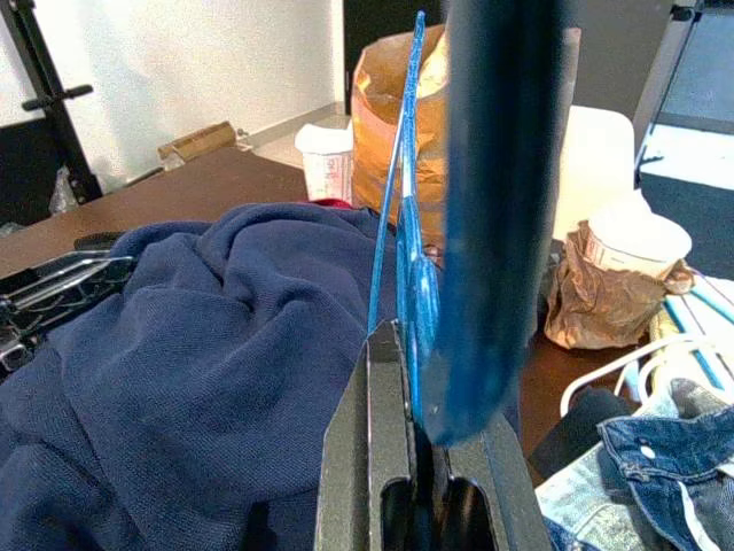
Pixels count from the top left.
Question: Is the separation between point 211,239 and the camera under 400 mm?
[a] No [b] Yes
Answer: b

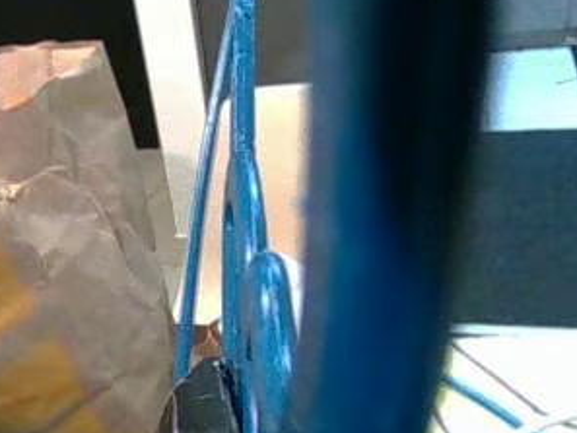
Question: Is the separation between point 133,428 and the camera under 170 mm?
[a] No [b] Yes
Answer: a

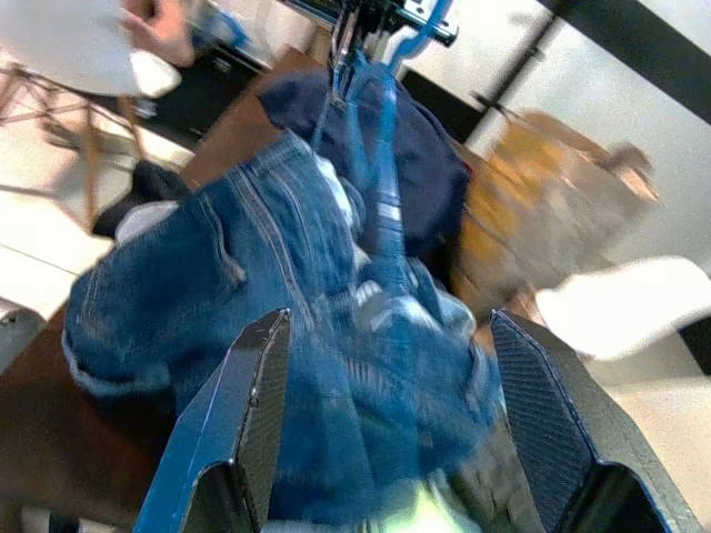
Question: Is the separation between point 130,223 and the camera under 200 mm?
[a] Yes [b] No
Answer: b

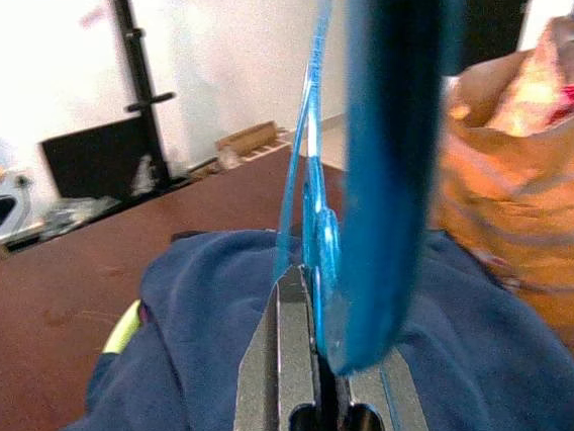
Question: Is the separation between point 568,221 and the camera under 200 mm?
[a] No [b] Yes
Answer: a

